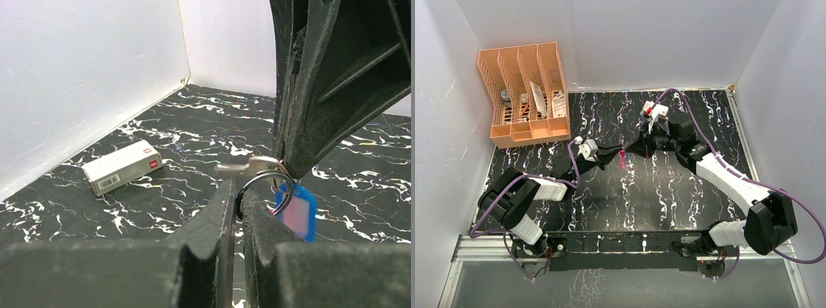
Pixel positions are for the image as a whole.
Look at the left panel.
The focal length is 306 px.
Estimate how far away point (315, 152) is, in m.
0.146
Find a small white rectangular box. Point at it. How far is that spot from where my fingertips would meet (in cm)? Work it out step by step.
Where the fingertips would meet: at (238, 192), depth: about 14.9 cm
Small white rectangular box: at (123, 167), depth: about 47.8 cm
Ahead = object depth - fingertip depth = 47.8 - 14.9 = 32.9 cm
Right of the fingertips: about -18.7 cm
Down from the fingertips: about 0.3 cm
Total distance = sqrt(ahead^2 + right^2 + down^2) = sqrt(32.9^2 + (-18.7)^2 + 0.3^2) = 37.8 cm
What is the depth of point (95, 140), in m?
0.621
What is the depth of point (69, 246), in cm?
3.4
